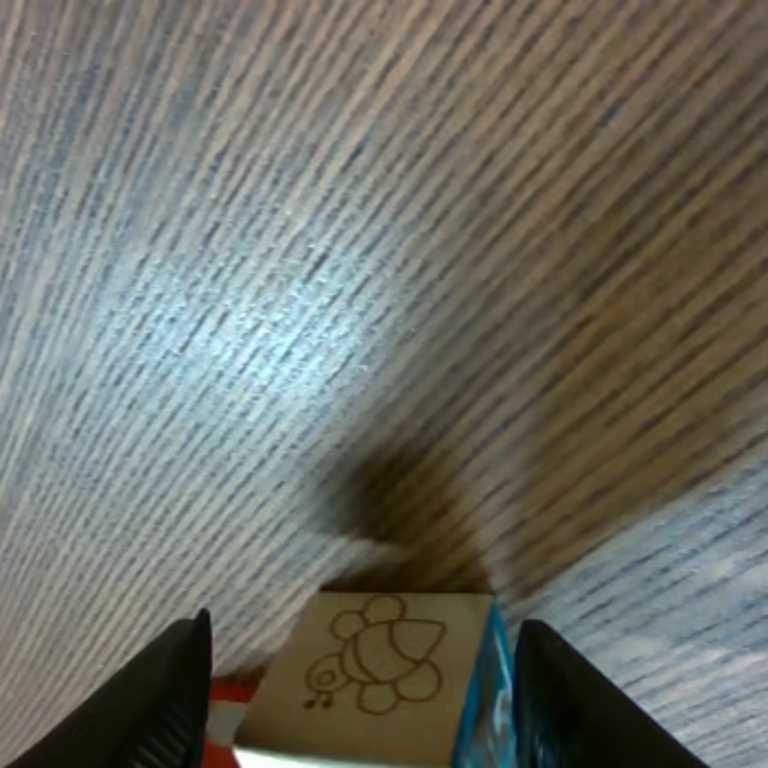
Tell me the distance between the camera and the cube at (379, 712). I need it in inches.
3.6 inches
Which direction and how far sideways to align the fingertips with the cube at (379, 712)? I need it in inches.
Right by 0.1 inches
